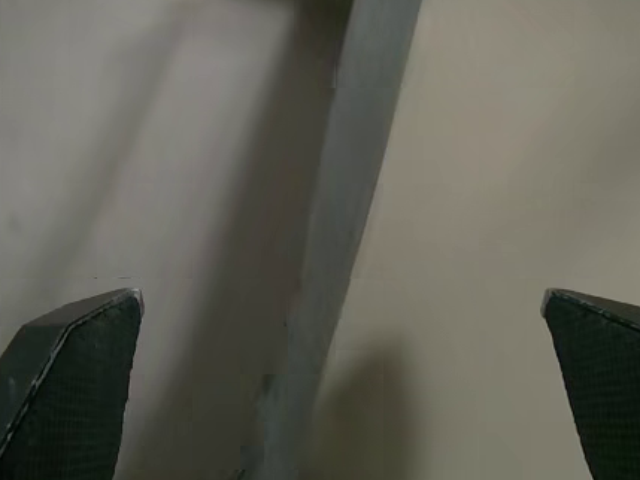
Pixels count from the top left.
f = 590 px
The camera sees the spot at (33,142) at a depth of 0.150 metres.
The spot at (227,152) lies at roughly 0.151 metres from the camera.
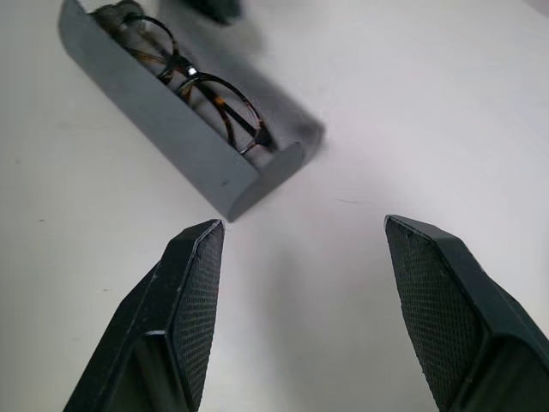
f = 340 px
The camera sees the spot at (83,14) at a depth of 0.190 metres.
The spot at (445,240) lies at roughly 0.075 metres from the camera.
